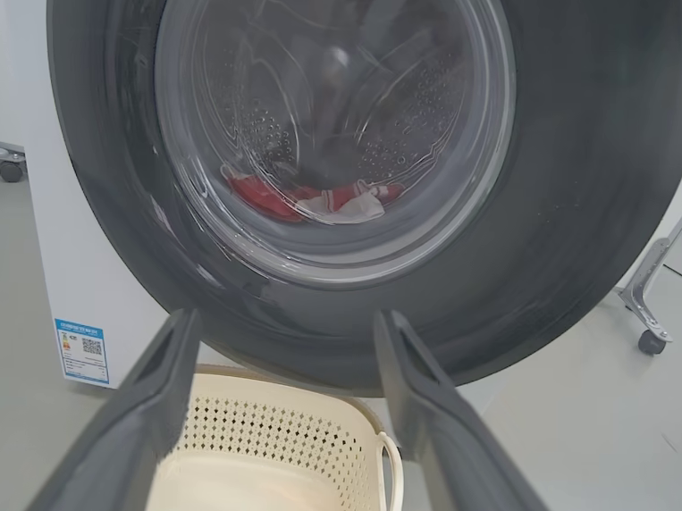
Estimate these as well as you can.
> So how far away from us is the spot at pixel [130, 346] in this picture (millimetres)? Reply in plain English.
The estimated depth of the spot at pixel [130, 346] from the camera is 544 millimeters.
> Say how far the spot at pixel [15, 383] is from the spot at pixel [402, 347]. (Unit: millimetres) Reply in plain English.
The actual distance between the spot at pixel [15, 383] and the spot at pixel [402, 347] is close to 713 millimeters.
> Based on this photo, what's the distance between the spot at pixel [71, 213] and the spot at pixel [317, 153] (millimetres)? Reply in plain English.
Measured point to point, the spot at pixel [71, 213] and the spot at pixel [317, 153] are 281 millimeters apart.
